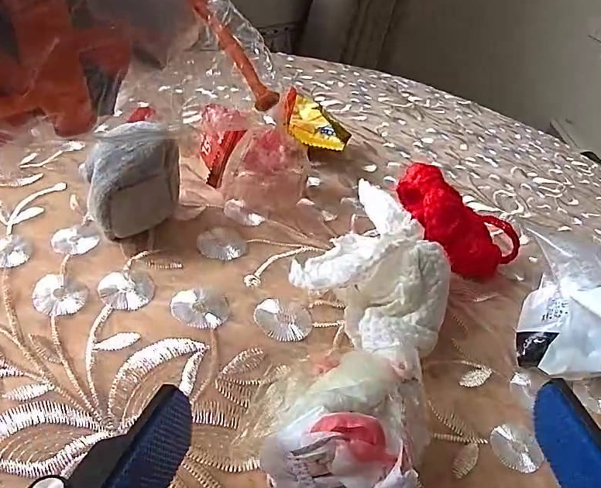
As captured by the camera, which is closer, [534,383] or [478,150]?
[534,383]

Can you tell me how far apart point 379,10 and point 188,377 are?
1087 millimetres

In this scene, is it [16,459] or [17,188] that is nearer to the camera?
[16,459]

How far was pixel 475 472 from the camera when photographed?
0.500ft

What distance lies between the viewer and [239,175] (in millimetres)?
249

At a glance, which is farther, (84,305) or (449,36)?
(449,36)

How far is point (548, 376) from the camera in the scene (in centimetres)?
20.0

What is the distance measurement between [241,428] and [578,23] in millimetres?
1529

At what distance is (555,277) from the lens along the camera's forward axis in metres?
0.210

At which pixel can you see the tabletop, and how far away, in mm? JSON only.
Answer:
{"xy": [1, 376], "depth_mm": 145}

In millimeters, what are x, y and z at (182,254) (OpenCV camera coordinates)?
(-57, 5, 225)

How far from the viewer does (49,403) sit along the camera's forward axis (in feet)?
0.469

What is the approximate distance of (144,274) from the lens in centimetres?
20.7

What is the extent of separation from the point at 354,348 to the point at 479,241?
9.3 centimetres

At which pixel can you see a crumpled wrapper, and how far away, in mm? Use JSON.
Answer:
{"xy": [349, 446], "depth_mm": 103}

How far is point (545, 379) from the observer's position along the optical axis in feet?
0.651

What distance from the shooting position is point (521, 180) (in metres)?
0.417

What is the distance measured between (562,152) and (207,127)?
49.5 cm

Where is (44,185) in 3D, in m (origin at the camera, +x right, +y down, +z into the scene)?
(-0.150, -0.035, 0.249)
